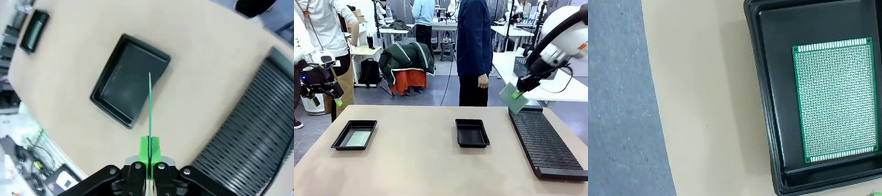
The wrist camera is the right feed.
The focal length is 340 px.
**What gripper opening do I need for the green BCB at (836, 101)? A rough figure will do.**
8 cm.

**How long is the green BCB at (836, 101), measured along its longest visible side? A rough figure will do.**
12 cm.

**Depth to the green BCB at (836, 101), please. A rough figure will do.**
33 cm.

